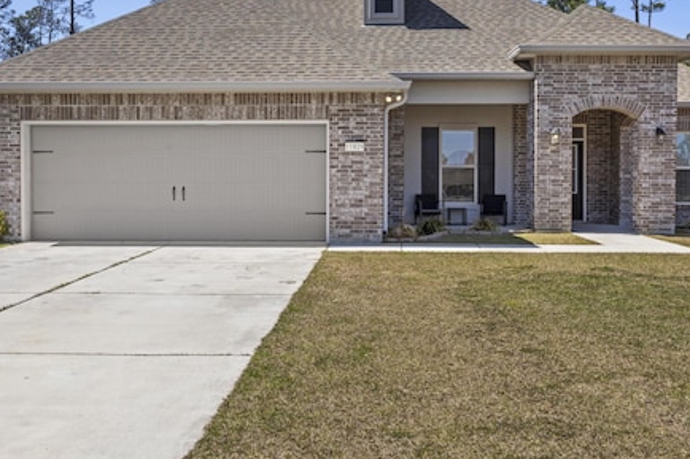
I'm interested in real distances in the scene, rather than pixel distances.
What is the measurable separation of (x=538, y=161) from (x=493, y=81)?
79.0 inches

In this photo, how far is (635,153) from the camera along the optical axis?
12.8 m

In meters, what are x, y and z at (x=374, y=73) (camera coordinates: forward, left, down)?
(11.37, -0.56, -2.94)

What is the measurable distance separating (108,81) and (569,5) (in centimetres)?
2614

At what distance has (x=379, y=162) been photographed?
1149cm

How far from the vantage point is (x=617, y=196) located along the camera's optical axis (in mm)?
14680

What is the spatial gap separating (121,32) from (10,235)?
471 cm

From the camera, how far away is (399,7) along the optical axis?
15.3 metres

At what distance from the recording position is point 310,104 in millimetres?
11484

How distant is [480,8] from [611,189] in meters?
5.82

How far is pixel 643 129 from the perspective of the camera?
40.8 ft

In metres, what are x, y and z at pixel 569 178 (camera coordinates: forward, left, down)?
(12.76, -4.77, -1.08)

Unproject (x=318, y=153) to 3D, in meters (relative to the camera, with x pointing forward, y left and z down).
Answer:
(11.74, 0.50, -1.48)

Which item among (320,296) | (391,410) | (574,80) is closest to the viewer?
(391,410)

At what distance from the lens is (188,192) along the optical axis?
39.3 ft

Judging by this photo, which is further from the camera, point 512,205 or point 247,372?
point 512,205

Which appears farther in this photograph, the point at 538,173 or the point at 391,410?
the point at 538,173

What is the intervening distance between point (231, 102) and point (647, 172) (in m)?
8.68

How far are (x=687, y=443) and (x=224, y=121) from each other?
9.87 m

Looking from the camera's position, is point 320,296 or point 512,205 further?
point 512,205

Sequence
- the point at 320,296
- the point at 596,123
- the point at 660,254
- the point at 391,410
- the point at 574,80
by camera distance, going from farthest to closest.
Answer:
the point at 596,123
the point at 574,80
the point at 660,254
the point at 320,296
the point at 391,410

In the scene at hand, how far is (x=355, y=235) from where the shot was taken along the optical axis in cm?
1170

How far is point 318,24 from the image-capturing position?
15414 millimetres
